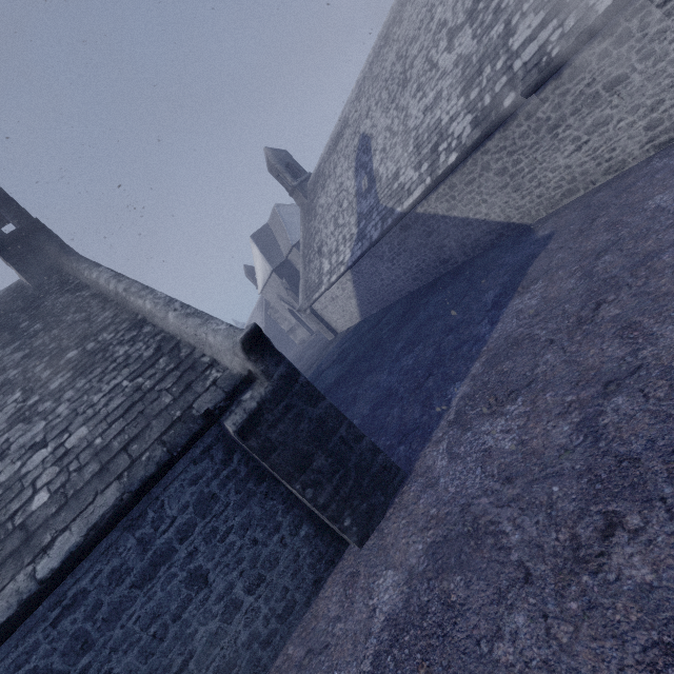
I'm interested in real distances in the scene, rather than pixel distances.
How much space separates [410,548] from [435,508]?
57 cm

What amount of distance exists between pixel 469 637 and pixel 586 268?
5.79m

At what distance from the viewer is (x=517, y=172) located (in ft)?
30.1

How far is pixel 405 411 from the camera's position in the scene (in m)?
6.93

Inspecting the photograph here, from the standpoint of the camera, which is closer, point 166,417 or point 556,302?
point 166,417

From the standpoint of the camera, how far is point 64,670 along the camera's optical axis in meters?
3.66

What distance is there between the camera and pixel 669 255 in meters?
4.54

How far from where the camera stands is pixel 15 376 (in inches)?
248

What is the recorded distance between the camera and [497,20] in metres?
8.60

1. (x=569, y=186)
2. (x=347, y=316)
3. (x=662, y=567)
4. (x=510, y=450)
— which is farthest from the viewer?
(x=347, y=316)

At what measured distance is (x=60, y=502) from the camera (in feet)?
13.8

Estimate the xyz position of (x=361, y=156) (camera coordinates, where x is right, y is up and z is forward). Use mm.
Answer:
(1170, 8542, 15938)

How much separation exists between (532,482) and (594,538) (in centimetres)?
81

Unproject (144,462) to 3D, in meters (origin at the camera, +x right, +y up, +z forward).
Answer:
(-2.43, -1.59, 4.26)

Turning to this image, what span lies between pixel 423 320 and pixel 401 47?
11.1 m

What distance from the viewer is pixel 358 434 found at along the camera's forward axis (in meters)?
5.08

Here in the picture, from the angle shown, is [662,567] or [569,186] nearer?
[662,567]

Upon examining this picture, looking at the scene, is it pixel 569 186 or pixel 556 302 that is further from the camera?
pixel 569 186

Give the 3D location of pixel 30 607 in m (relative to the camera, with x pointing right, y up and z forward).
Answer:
(-3.23, -2.84, 3.54)

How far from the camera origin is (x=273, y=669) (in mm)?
4305

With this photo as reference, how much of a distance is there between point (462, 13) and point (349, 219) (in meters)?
8.60

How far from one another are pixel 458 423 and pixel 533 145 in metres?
7.65

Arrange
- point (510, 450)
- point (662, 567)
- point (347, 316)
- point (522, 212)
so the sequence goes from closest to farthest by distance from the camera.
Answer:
point (662, 567) → point (510, 450) → point (522, 212) → point (347, 316)
